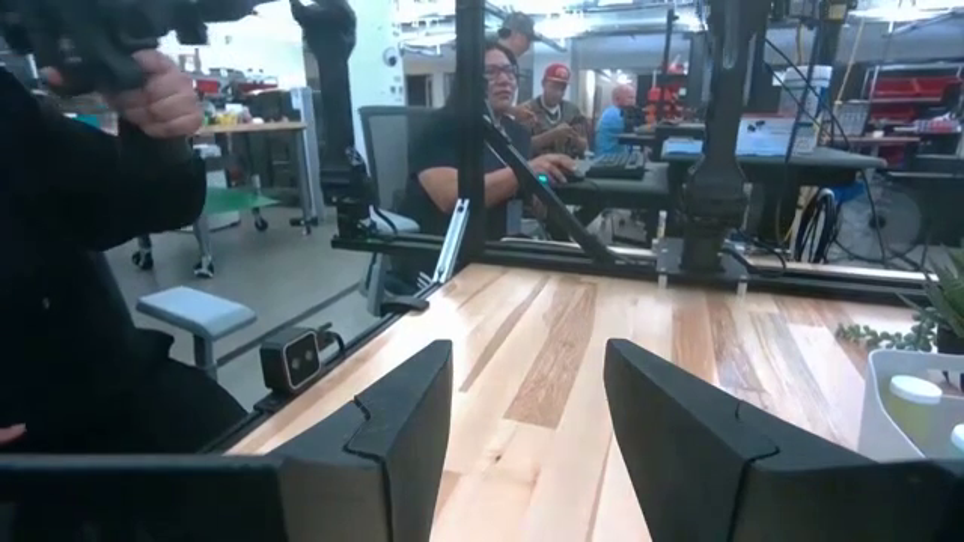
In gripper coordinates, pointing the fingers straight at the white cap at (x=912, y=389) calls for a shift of 27.2 cm to the right and 12.8 cm down.
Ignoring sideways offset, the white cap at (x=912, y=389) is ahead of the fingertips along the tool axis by 17.7 cm.
